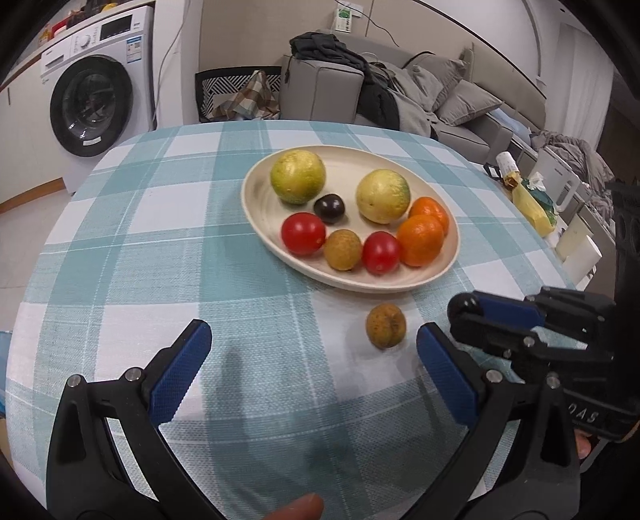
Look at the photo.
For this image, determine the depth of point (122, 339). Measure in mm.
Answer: 116 mm
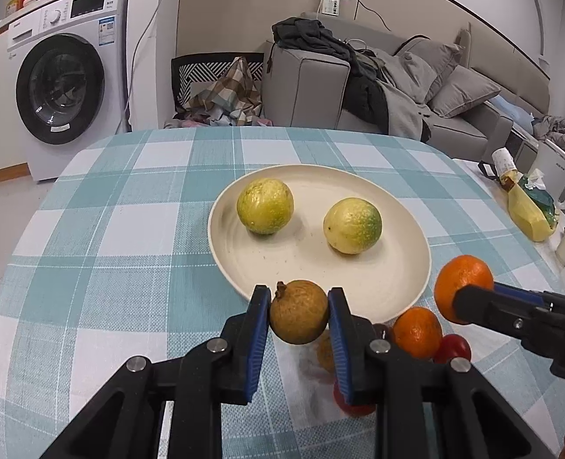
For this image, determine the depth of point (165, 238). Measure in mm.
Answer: 231 mm
